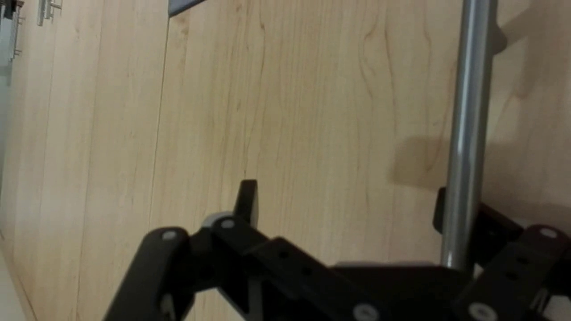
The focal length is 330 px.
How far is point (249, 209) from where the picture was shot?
0.416 feet

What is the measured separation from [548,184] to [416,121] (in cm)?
6.0

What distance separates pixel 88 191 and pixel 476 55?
1.975ft

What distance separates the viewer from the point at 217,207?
0.285m

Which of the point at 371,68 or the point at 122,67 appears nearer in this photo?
the point at 371,68

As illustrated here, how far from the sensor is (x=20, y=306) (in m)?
0.914

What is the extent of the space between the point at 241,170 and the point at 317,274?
18.9cm

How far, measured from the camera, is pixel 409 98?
0.171 metres

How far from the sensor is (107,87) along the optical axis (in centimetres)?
52.5

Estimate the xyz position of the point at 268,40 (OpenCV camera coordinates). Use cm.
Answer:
(-1.5, -9.4, 25.3)

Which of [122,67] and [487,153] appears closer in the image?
[487,153]

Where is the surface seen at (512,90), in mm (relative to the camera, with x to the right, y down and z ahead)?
(96, -30, 139)

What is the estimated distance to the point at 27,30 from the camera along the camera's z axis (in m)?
1.206

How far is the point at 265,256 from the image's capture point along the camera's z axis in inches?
3.55

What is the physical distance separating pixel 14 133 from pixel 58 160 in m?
0.781

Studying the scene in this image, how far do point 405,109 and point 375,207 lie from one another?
0.054 metres

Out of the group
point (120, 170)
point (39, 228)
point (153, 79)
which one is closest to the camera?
point (153, 79)

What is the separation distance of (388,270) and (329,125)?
0.407 feet

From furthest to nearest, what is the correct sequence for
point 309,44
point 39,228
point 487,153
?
point 39,228, point 309,44, point 487,153

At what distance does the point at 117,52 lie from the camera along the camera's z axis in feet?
1.648

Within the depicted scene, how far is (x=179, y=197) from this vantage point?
1.102ft

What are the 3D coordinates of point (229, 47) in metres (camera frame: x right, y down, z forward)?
(-0.051, -0.101, 0.290)

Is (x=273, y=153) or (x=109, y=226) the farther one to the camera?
(x=109, y=226)
